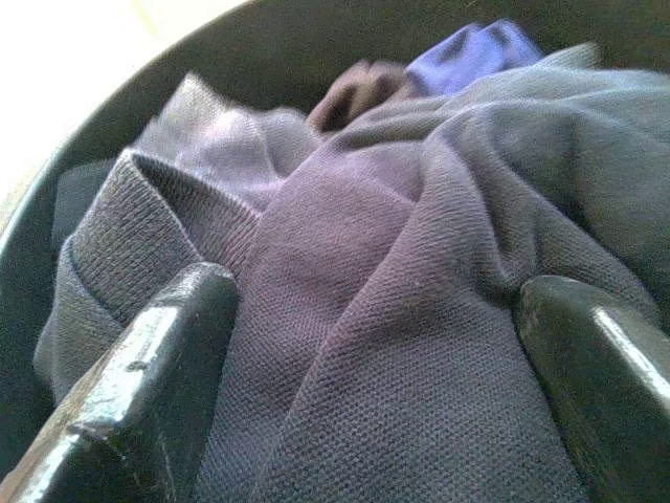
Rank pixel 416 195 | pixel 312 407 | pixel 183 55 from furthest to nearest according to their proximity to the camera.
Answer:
pixel 183 55
pixel 416 195
pixel 312 407

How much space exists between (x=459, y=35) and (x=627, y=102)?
101 mm

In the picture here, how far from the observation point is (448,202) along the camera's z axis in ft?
0.306

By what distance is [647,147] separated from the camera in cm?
10.0

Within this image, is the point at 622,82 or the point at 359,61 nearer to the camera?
the point at 622,82

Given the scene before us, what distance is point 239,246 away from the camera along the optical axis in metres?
0.107

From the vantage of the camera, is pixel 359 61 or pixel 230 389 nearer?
pixel 230 389

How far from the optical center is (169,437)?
0.215ft

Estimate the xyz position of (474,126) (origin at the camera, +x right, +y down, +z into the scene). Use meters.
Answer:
(0.034, -0.031, 0.108)

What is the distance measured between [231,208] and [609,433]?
0.093 m

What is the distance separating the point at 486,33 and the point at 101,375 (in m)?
0.194

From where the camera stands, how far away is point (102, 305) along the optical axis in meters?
0.095

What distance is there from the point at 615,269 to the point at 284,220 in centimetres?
7.6

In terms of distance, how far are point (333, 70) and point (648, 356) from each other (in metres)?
0.196

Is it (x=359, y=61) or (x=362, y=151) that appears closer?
(x=362, y=151)

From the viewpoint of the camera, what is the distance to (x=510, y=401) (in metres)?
0.081

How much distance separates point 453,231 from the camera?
9.0 centimetres

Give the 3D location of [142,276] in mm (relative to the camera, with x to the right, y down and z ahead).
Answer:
(-45, 6, 98)

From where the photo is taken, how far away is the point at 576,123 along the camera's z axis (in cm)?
10.3

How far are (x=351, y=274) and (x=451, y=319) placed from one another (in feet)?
0.076

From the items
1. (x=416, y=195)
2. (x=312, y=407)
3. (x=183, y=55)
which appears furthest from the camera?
(x=183, y=55)

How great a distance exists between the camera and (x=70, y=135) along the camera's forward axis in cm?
14.7

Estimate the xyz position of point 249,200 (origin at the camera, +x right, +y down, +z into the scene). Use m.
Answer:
(-0.025, -0.014, 0.121)
